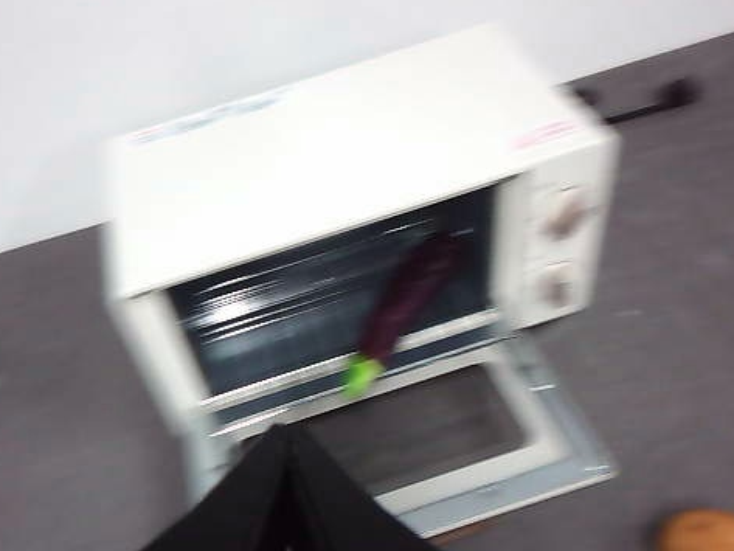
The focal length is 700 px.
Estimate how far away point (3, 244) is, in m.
0.888
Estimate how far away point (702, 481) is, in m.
0.523
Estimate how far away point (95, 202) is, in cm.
87.9
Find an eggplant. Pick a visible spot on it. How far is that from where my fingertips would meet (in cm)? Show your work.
Where the fingertips would meet: pixel (292, 474), depth ≈ 12.3 cm
Eggplant: pixel (432, 261), depth ≈ 56.2 cm
Ahead = object depth − fingertip depth = 56.2 − 12.3 = 43.9 cm
Right of the fingertips ≈ 11.5 cm
Down from the fingertips ≈ -6.5 cm
Distance = √(ahead² + right² + down²) = √(43.9² + 11.5² + (-6.5)²) = 45.8 cm
